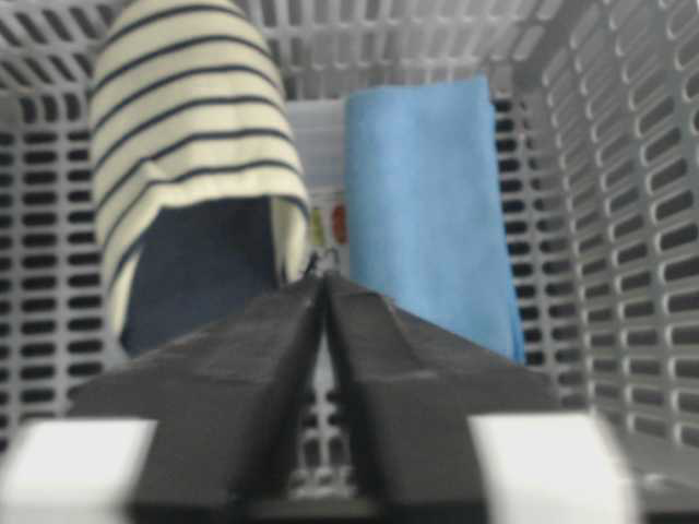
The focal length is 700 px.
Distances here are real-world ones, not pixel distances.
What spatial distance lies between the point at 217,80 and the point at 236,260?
93 mm

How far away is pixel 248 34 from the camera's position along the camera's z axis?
373 millimetres

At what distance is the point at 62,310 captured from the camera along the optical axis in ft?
1.471

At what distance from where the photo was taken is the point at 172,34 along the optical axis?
1.186 ft

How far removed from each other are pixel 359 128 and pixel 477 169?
2.60 inches

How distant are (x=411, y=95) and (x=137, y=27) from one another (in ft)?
0.491

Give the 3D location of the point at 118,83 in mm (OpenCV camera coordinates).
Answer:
(-114, -91, 363)

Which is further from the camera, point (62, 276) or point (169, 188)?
point (62, 276)

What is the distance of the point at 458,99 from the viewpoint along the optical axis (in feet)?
1.199

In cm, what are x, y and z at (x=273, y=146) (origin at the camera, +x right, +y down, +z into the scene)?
(-3.1, -5.4, 33.9)

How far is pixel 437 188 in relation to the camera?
1.167ft

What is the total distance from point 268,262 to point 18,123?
0.238m

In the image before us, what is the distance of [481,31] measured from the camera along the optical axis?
43.3 centimetres

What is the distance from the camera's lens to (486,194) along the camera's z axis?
35.4 cm

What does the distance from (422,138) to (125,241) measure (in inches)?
6.26

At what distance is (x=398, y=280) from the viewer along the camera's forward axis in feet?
1.116

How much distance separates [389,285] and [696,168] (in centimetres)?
14.7

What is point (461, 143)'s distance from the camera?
1.181 ft

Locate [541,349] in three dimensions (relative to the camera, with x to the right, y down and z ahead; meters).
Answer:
(0.129, 0.059, 0.440)
